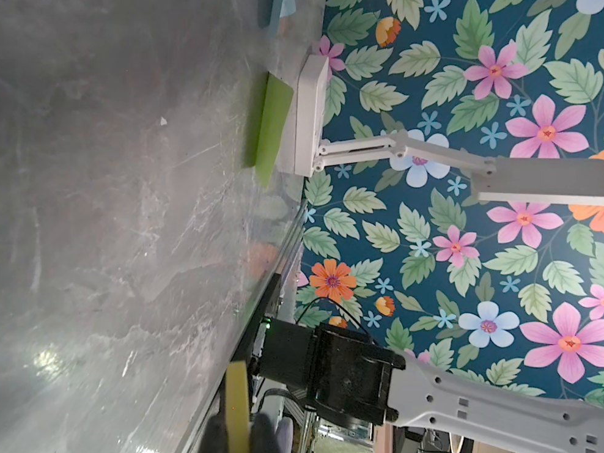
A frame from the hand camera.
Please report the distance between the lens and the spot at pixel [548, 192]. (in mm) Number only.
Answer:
503
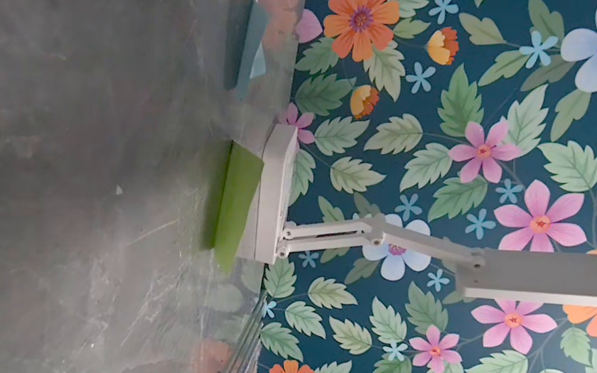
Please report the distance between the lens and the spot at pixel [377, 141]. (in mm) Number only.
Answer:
689
